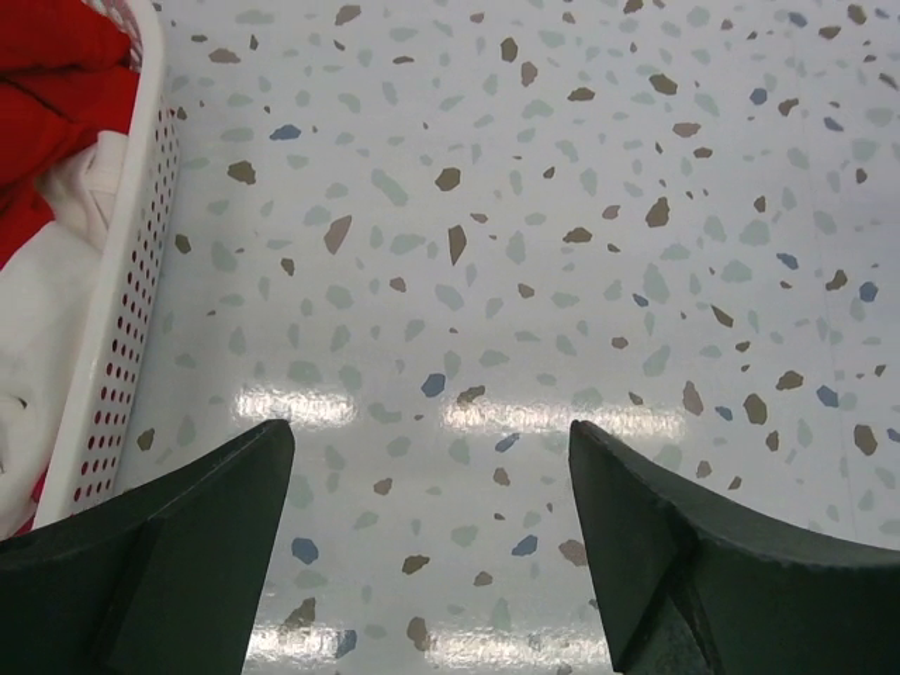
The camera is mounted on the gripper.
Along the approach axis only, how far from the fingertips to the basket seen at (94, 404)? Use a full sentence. For the fingertips to be even with the basket seen at (94, 404), the arm must advance 2.0 inches.
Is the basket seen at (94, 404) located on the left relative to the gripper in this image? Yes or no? Yes
